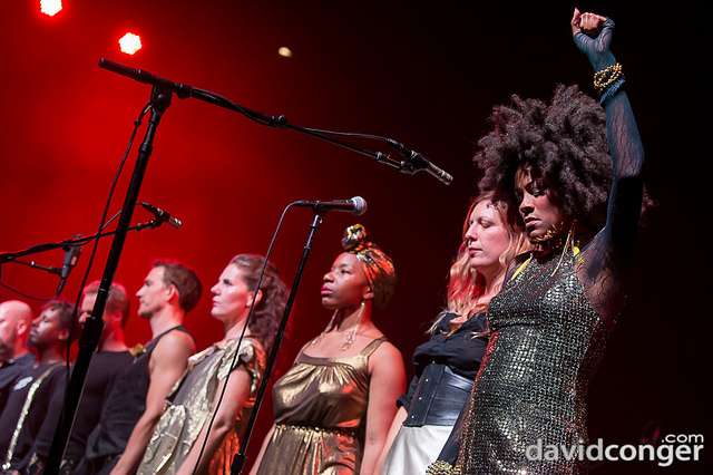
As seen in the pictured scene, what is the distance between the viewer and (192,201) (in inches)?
287

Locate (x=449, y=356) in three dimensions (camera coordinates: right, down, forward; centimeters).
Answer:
(39, 50, 276)

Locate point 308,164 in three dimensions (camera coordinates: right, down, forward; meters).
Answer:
(-0.48, -0.72, 6.50)

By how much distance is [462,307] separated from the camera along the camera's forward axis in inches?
123

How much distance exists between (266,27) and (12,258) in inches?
146

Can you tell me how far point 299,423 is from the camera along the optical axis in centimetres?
351

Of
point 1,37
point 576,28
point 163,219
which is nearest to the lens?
point 576,28

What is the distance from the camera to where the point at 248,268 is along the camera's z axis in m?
4.80

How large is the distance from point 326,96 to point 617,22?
2.81m

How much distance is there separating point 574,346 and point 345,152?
4.56 metres

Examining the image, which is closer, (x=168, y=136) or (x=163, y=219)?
(x=163, y=219)

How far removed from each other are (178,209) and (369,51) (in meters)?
2.87

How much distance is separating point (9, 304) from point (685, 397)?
20.6 ft

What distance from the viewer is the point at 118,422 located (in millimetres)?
4711

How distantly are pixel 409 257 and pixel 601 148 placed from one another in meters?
3.48

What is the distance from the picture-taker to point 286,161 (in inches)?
264

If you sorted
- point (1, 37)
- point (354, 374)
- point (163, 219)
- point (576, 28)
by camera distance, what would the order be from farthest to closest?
point (1, 37) > point (354, 374) > point (163, 219) > point (576, 28)

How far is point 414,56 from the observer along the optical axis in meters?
5.57

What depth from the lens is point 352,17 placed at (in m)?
5.77

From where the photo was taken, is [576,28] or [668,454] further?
[668,454]

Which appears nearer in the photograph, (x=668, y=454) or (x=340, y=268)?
(x=668, y=454)

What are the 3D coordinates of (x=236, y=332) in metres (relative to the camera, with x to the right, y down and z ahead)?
(-0.82, 0.65, 4.52)

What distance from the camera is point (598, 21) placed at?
1945mm
